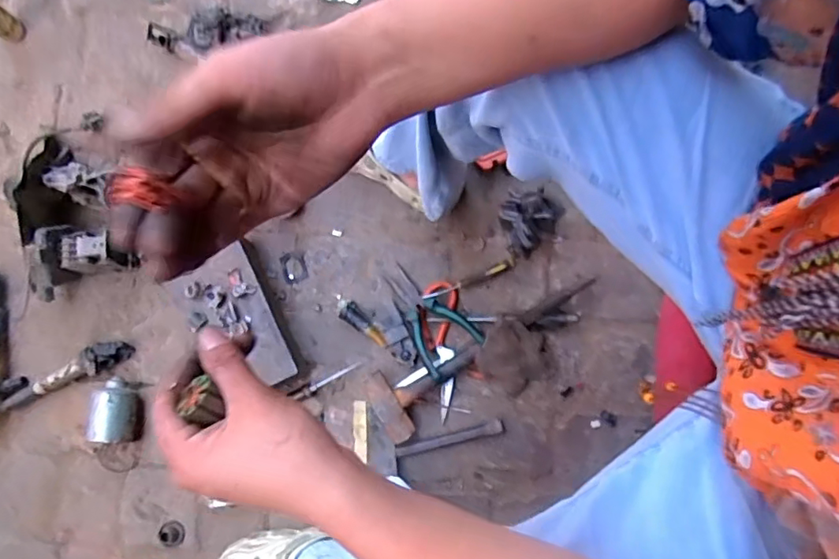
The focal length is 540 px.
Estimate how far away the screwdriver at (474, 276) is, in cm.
81.0
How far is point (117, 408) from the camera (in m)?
0.744
